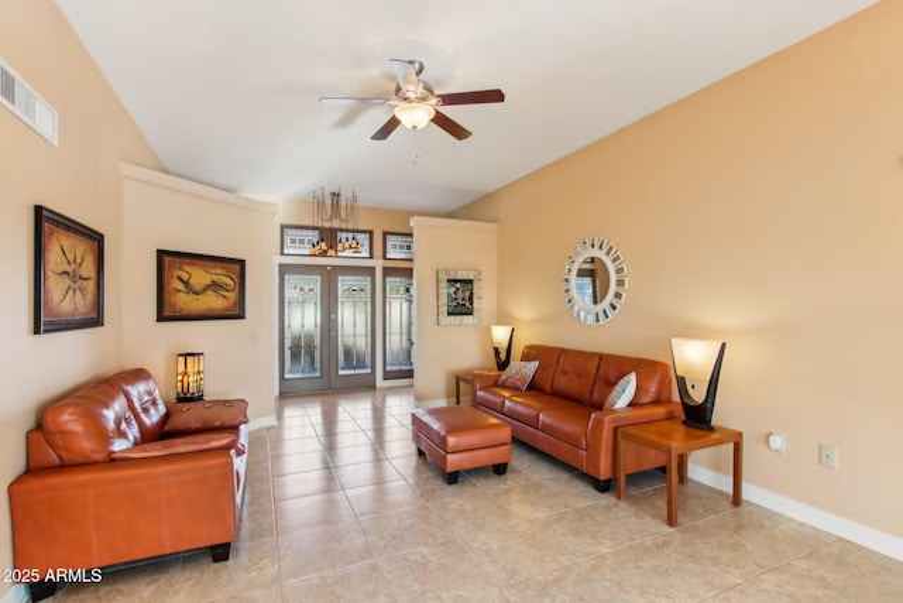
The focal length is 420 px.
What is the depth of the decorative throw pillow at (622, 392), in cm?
353.3
